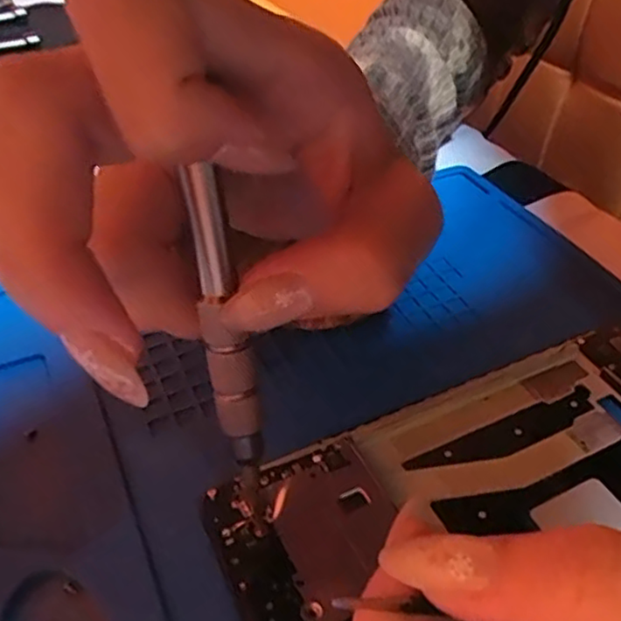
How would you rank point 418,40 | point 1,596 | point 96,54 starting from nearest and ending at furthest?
point 96,54, point 1,596, point 418,40

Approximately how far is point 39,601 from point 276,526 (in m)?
0.057

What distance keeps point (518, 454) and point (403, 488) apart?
0.117ft

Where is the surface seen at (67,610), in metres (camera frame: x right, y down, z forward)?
(-0.056, 0.071, 0.159)

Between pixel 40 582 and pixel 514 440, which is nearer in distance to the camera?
pixel 40 582

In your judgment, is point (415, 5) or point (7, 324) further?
point (415, 5)

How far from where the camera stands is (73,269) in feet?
0.347

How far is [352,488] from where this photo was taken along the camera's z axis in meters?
0.172

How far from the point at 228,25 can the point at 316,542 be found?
0.114m

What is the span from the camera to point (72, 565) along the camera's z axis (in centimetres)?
16.8

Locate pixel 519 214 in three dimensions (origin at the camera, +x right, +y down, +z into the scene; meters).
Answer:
(0.093, -0.042, 0.286)

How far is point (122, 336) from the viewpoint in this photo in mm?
112

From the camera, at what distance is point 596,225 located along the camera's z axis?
10.90 inches

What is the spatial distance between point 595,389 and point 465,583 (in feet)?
0.408

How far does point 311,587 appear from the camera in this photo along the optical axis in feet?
0.489

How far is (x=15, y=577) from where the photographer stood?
16.6 cm

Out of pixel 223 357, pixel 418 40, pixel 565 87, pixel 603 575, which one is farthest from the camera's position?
pixel 565 87

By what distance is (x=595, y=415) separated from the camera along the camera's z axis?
0.191 metres

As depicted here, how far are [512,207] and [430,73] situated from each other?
0.068 meters

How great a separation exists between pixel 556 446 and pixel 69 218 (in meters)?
0.143

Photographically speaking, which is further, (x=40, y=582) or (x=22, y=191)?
(x=40, y=582)

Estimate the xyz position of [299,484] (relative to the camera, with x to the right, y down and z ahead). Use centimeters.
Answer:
(-0.3, 4.6, 17.4)

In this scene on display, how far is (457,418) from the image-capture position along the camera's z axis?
194 millimetres
